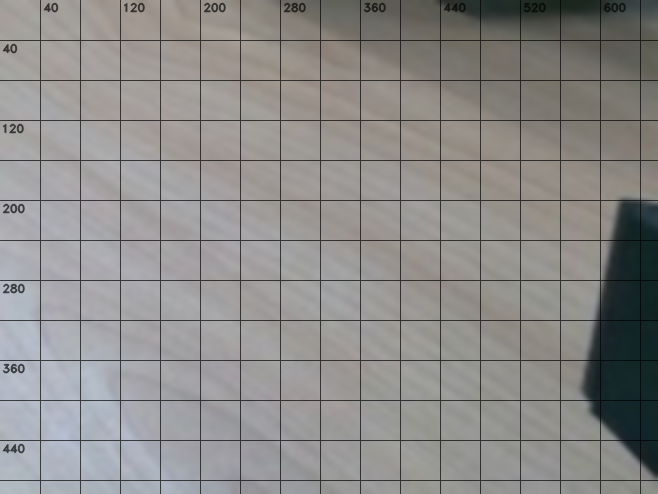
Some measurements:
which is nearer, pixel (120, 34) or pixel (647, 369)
Pixel (647, 369)
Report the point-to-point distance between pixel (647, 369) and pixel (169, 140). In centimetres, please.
18.5 cm
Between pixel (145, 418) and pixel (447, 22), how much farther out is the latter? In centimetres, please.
9.6 cm
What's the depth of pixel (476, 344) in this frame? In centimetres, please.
22.9 cm
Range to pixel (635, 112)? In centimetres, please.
28.7 cm
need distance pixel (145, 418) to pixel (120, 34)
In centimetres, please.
14.2 cm
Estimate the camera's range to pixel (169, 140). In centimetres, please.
26.2 cm
